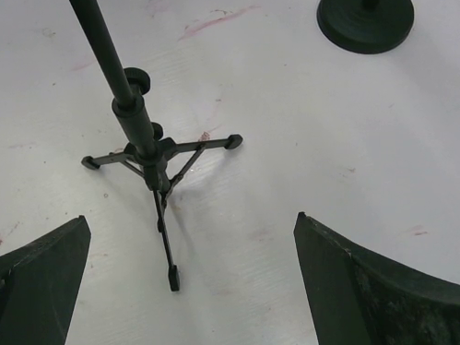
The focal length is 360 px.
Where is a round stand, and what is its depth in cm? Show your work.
Location: (358, 29)
Edges: (321, 1), (410, 29)
Size in the image = √((410 - 321)² + (29 - 1)²) = 93 px
Actual size ≈ 10.6 cm
Distance from the camera = focal length × actual size / size in the image = 360 × 10.6 / 93 = 41.0 cm
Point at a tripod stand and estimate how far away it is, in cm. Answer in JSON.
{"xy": [147, 153], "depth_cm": 26.1}
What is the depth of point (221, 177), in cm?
36.9
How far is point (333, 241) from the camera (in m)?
0.11
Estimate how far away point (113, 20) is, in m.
0.45
